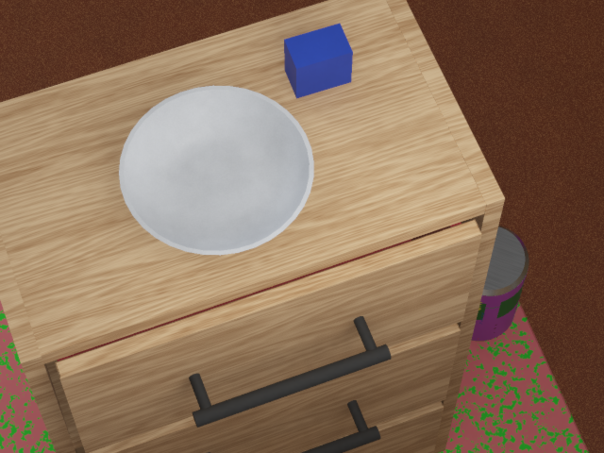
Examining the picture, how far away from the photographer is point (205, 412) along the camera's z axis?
3.536ft

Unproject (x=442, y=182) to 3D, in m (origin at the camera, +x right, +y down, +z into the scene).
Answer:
(0.093, -0.029, 1.068)

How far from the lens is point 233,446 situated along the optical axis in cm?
124.3

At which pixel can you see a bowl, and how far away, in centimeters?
(216, 170), 106.7 centimeters

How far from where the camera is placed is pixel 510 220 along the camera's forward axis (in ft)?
7.642

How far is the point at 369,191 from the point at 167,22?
1475 mm

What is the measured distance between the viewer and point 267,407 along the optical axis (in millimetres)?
1197

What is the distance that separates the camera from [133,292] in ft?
3.381

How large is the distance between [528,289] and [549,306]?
39 mm

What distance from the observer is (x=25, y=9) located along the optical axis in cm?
249.8

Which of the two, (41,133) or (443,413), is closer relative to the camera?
(41,133)

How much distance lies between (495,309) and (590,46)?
108.4 centimetres

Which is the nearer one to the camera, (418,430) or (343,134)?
(343,134)

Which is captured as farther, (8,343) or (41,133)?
(8,343)

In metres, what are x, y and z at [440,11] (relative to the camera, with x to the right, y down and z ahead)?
(0.214, -0.333, 2.498)

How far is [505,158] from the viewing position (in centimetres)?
237.7

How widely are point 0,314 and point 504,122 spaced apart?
1064 mm

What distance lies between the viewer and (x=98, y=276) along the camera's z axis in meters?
1.035
